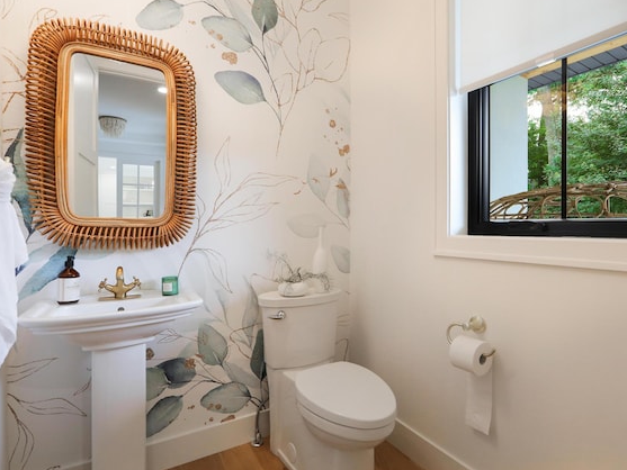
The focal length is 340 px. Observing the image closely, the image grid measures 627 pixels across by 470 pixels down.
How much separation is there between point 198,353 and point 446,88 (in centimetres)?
164

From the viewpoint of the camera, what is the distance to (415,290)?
5.30ft

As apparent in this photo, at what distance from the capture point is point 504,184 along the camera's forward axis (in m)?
1.46

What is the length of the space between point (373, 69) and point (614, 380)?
1.70 meters

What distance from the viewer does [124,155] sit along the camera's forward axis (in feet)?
4.91

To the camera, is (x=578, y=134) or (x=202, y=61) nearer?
(x=578, y=134)

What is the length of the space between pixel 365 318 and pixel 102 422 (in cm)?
128

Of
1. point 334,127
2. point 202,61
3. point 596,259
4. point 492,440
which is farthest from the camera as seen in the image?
point 334,127

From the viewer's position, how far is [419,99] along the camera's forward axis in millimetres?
1575

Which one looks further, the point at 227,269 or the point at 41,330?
the point at 227,269

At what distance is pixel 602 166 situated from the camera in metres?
1.13

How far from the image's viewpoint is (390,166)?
5.79 feet

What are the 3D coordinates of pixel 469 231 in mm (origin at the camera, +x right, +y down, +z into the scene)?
(685, -17, 1487)

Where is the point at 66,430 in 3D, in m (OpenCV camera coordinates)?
(-0.99, 0.79, 1.41)

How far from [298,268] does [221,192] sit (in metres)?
0.58

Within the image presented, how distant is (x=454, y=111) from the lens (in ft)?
4.77

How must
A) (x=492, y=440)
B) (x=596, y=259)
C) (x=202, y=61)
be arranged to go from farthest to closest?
(x=202, y=61) > (x=492, y=440) > (x=596, y=259)

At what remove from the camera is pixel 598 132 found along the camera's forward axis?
3.71ft

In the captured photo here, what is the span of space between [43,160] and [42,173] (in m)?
0.05

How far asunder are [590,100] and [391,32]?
994 mm

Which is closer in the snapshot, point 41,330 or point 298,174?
point 41,330

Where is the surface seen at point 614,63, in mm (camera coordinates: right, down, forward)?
(981, -559, 1098)

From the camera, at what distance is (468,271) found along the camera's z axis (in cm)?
138
